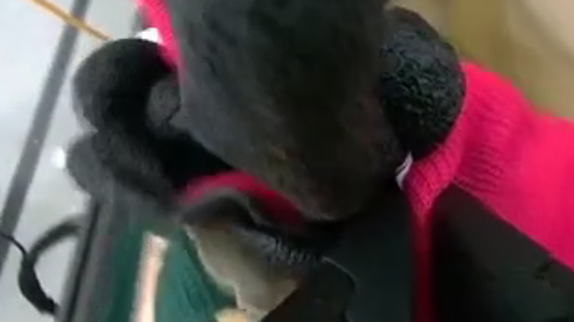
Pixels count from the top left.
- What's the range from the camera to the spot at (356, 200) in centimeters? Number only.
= 9.8
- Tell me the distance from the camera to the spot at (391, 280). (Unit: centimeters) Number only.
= 7.1
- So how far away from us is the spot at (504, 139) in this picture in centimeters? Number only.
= 10.6
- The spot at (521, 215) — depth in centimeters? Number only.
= 10.4
